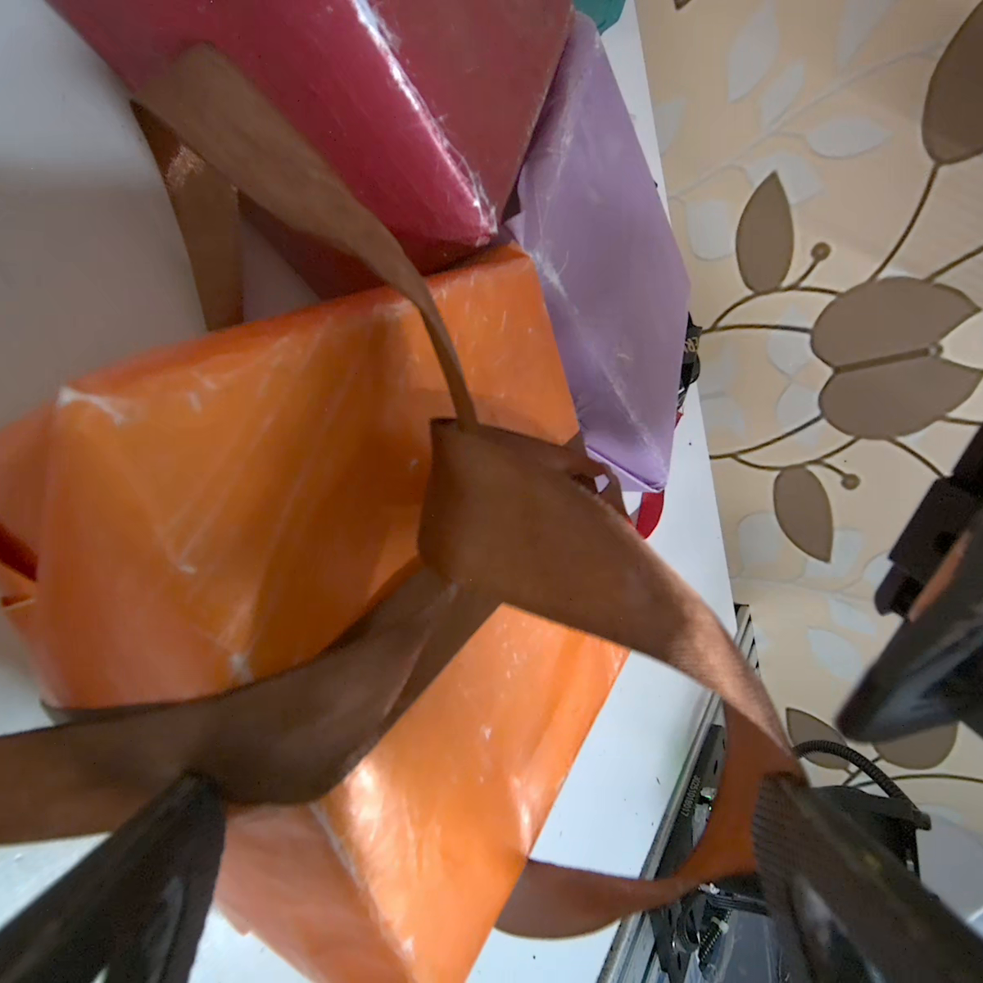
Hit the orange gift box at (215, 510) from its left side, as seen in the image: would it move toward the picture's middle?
yes
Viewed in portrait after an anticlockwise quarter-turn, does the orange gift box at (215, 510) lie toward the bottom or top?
bottom
